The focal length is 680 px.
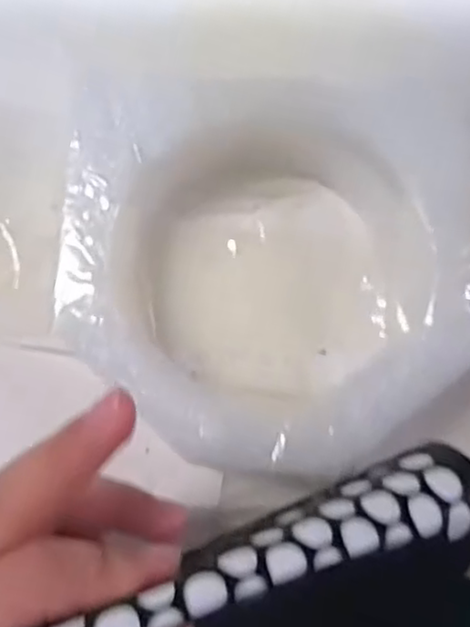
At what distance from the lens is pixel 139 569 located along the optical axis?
7.00 inches

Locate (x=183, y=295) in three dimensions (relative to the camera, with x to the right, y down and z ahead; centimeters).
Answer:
(-2.0, -0.7, 26.5)

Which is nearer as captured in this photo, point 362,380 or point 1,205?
point 362,380

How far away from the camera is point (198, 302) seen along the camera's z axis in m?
0.266

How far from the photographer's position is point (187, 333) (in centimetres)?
26.3

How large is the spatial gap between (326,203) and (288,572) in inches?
5.57

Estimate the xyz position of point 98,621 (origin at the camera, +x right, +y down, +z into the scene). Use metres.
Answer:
(-0.031, 0.069, 0.160)

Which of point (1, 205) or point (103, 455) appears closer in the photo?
point (103, 455)

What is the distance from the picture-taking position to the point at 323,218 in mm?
268

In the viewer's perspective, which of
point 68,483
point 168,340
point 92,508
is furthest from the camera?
point 168,340

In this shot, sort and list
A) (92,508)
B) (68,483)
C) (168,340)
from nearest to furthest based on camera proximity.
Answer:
(68,483) → (92,508) → (168,340)

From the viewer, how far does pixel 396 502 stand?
0.195m

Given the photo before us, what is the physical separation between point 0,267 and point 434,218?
163 mm

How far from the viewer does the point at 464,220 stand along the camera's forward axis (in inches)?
9.54

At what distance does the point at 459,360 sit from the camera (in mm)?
235

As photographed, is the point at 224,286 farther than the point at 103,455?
Yes

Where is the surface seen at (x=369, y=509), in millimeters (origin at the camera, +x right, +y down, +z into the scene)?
(35, 52, 193)

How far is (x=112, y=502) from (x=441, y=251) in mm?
137

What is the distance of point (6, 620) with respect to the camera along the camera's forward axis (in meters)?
0.160

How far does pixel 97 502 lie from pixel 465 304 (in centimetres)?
13.5

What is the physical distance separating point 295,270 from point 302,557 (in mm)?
120

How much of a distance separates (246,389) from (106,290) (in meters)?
0.068

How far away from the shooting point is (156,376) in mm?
225
